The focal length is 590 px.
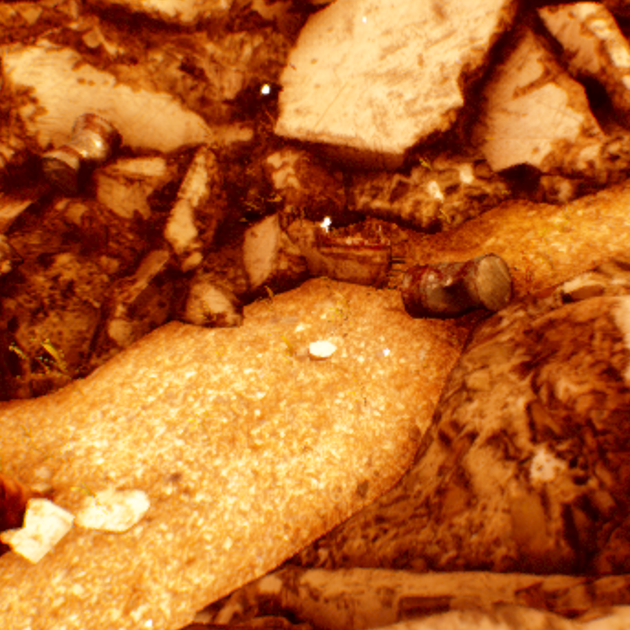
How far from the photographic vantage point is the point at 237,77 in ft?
24.5

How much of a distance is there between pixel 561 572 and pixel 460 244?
383 centimetres

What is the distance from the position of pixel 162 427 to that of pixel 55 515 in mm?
1005

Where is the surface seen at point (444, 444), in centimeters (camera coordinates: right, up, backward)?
(95, -92, -426)

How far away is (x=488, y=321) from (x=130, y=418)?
330 cm

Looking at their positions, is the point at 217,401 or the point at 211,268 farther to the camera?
the point at 211,268

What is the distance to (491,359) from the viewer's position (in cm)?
443

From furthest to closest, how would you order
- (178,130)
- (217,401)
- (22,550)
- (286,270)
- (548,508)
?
(178,130)
(286,270)
(217,401)
(22,550)
(548,508)

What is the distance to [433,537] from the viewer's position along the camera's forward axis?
367 cm

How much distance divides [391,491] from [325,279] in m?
2.76

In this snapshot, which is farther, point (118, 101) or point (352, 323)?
point (118, 101)

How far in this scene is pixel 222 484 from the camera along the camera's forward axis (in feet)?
16.1

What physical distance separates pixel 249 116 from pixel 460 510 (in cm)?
581

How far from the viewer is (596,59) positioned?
5.72 metres

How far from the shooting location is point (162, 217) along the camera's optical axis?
688 cm

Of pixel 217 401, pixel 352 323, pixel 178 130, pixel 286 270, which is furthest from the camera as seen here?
pixel 178 130

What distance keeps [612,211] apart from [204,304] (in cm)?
429

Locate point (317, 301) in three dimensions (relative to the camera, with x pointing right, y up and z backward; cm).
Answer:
(5, 16, -629)

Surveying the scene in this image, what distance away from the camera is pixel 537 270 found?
17.9 ft

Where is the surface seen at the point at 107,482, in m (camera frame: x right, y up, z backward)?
(-1.63, -1.31, -4.94)

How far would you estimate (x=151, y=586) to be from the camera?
4.39 metres

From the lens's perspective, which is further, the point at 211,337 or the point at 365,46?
the point at 365,46

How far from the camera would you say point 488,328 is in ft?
16.3
